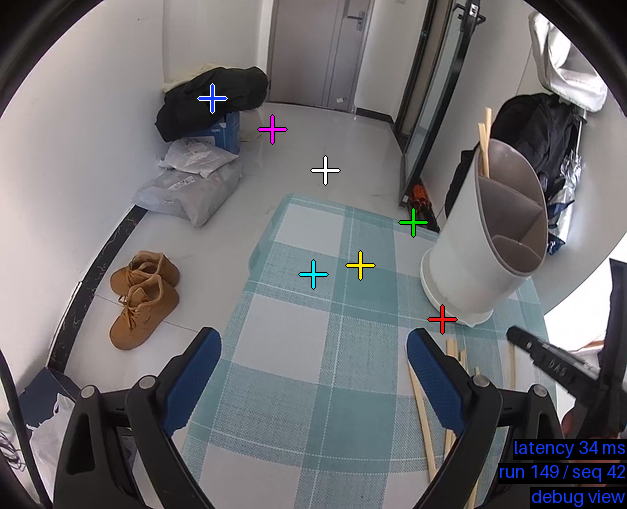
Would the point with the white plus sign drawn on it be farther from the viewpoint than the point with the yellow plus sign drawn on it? Yes.
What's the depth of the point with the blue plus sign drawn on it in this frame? ~27.5in.
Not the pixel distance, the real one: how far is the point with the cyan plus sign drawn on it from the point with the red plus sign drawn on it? ~6.0in.
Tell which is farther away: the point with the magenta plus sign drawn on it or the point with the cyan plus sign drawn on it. The point with the magenta plus sign drawn on it.
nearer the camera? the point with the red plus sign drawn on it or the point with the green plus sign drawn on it The point with the red plus sign drawn on it.
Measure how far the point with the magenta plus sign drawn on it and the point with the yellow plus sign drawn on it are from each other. ~62.6in.
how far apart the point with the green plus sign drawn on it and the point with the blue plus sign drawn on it ~38.9in.
